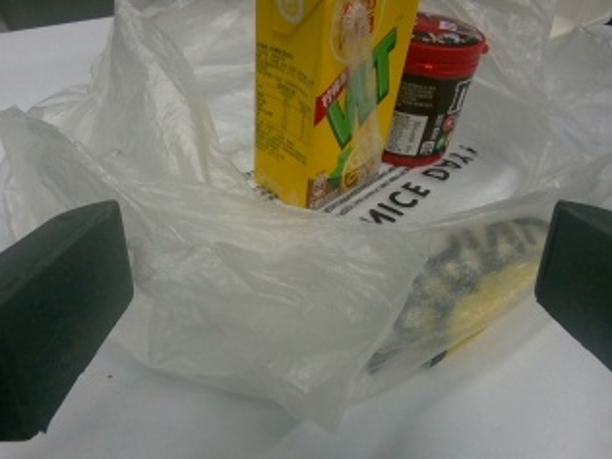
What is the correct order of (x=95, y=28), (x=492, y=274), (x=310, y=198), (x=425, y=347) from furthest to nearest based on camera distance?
(x=95, y=28) > (x=310, y=198) > (x=492, y=274) > (x=425, y=347)

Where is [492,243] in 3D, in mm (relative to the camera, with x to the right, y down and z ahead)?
(83, 6, 187)

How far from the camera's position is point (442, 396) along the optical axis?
0.514ft

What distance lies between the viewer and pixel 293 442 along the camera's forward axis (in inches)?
5.50

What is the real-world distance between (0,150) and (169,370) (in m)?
0.188

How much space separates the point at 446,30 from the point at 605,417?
19.9cm

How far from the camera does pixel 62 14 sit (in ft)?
4.821

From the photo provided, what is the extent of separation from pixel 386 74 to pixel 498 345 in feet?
0.441

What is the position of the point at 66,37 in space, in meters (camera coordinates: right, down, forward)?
(-0.214, -0.172, 0.373)

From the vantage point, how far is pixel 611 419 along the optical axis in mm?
156

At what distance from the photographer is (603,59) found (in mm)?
241

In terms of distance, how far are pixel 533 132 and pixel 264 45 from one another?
18.5cm

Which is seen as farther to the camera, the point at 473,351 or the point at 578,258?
the point at 473,351

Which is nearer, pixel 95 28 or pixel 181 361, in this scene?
pixel 181 361

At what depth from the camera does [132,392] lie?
148 mm

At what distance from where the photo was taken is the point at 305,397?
13.7cm

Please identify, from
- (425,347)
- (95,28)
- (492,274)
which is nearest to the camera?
(425,347)

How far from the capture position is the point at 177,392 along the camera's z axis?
0.489ft

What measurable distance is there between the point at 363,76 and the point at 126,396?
16.1cm

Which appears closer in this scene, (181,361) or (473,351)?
(181,361)

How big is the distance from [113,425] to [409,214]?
16.8 cm

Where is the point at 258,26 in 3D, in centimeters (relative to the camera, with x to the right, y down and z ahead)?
(-2.0, -8.8, 18.0)

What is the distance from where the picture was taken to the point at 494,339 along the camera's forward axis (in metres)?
0.178
